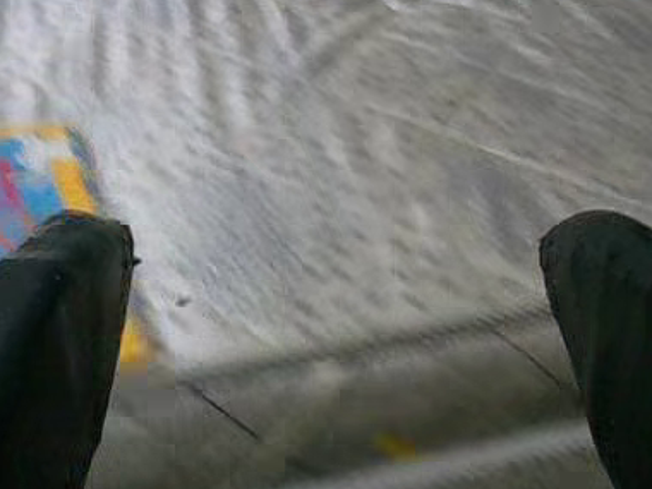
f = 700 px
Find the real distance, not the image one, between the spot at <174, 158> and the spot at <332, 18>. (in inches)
I get 8.3 in.
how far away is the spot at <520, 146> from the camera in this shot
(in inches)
About 17.2 in.
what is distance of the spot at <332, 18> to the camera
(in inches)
That's 20.9 in.
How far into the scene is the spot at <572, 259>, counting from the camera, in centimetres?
Around 9.8 cm.
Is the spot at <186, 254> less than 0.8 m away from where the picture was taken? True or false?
true
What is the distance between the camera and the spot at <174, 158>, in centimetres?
That's 39.0 cm.
